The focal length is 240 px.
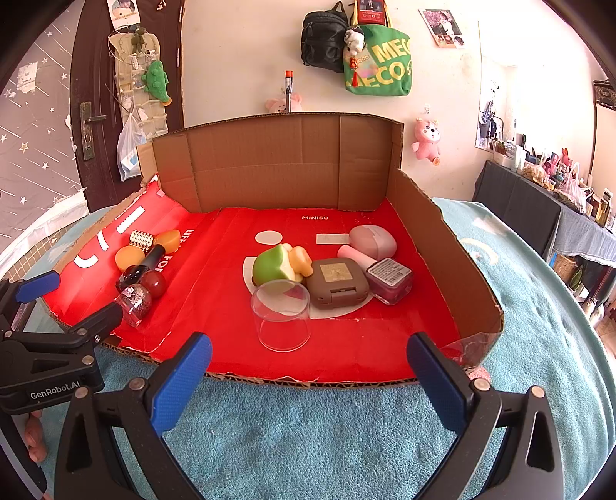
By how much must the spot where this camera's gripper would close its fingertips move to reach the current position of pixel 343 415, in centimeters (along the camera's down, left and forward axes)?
(5.2, -1.9, -1.0)

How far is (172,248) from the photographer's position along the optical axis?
0.247 m

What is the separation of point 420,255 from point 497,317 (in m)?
0.115

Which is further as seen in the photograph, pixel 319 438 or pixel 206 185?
pixel 206 185

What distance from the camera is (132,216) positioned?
0.827 ft

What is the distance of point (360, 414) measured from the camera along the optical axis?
11.8 cm

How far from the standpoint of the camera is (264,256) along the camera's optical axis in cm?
18.5

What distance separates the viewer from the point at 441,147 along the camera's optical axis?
3.405 feet

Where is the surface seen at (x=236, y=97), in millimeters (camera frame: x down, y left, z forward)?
(-943, 399, 1021)

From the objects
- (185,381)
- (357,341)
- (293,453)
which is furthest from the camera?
(357,341)

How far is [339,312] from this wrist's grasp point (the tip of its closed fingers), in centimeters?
5.7

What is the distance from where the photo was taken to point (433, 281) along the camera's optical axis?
0.170 meters

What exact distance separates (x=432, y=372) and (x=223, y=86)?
1.489 metres

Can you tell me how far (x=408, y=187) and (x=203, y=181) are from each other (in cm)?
27.8

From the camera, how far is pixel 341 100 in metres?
0.983

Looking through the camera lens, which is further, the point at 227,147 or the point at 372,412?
the point at 227,147

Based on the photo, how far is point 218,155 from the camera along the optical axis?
284 mm

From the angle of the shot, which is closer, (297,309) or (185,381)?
(185,381)

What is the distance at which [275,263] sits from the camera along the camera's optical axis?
6.96 inches

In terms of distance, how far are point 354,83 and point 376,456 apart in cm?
118.2

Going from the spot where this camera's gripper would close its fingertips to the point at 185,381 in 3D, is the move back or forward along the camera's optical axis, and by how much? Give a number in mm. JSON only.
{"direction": "back", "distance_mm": 51}

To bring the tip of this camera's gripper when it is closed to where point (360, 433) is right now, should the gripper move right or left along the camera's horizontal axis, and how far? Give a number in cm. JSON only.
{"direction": "right", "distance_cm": 2.9}

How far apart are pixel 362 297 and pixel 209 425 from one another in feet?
0.470

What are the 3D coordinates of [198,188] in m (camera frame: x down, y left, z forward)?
(-0.118, 0.165, 0.314)

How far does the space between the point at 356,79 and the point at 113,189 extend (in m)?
1.187

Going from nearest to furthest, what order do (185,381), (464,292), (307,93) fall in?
(185,381), (464,292), (307,93)

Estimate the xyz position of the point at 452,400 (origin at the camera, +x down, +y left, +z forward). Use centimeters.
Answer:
(4.6, -5.0, 6.1)
